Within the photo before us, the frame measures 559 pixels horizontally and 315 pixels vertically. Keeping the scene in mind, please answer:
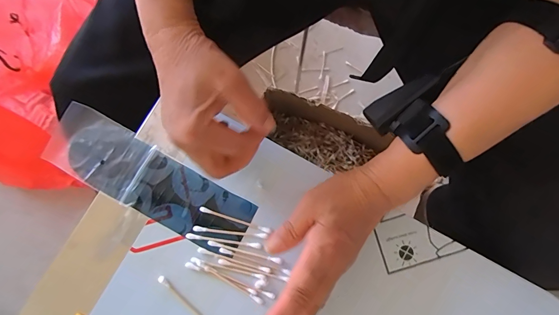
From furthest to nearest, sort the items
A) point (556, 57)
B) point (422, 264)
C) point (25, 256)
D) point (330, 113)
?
point (25, 256)
point (330, 113)
point (422, 264)
point (556, 57)

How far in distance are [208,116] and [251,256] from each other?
150 mm

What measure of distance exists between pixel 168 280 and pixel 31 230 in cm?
67.6

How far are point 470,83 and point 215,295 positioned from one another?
0.939ft

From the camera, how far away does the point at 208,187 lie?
35.1cm

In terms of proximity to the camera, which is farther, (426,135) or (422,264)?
(422,264)

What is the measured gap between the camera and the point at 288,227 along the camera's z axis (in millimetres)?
291

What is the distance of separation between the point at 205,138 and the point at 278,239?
102 mm

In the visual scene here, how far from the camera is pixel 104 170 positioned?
35.0 centimetres

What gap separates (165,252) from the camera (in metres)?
0.34

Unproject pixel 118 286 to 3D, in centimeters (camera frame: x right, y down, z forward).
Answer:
(-15.4, 12.3, 33.5)

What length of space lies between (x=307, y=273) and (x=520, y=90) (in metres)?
0.20

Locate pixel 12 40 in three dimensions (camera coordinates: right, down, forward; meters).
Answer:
(-0.533, -0.233, 0.712)

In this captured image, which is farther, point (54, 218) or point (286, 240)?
point (54, 218)

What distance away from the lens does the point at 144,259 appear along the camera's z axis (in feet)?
1.11

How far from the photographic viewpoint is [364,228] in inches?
11.41

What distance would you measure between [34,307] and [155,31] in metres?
0.28

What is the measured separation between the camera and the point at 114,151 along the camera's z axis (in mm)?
353

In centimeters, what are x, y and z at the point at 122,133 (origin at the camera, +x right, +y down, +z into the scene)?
(-15.9, -2.4, 35.7)

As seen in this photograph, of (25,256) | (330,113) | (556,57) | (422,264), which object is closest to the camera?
(556,57)

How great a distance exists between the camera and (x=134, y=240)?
0.34 m

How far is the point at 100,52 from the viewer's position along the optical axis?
35.2cm
